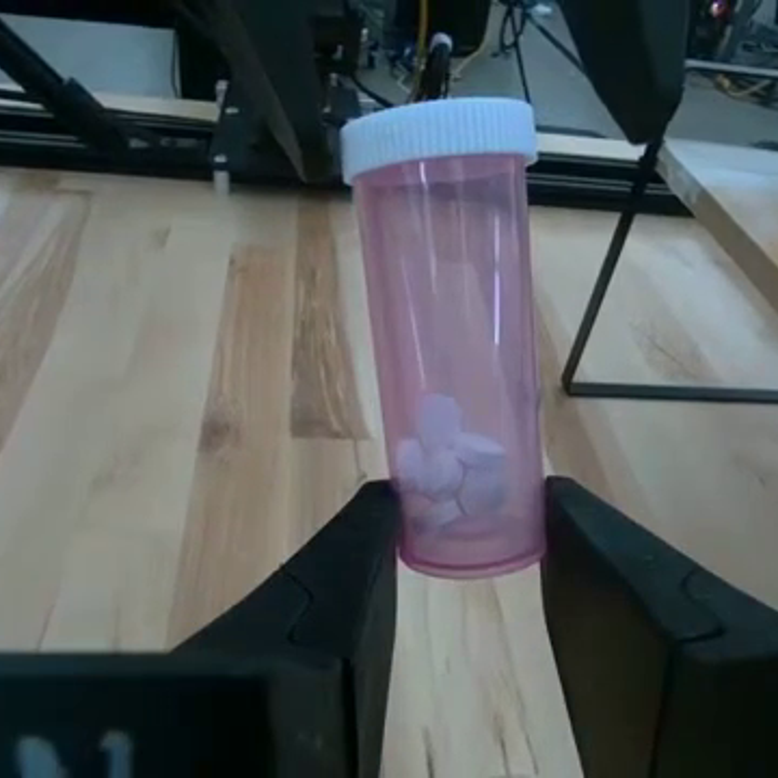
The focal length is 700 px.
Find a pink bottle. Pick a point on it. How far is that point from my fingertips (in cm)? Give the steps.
Where the fingertips would meet: pixel (463, 511), depth ~ 10.9 cm
Pink bottle: pixel (439, 154), depth ~ 8.6 cm
Ahead = object depth - fingertip depth = 8.6 - 10.9 = -2.3 cm
Right of the fingertips ~ -0.5 cm
Down from the fingertips ~ -4.8 cm
Straight-line distance = sqrt(ahead**2 + right**2 + down**2) = sqrt((-2.3)**2 + (-0.5)**2 + (-4.8)**2) = 5.3 cm
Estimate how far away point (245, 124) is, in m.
0.576
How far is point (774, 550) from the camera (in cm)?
33.1
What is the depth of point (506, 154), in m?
0.089
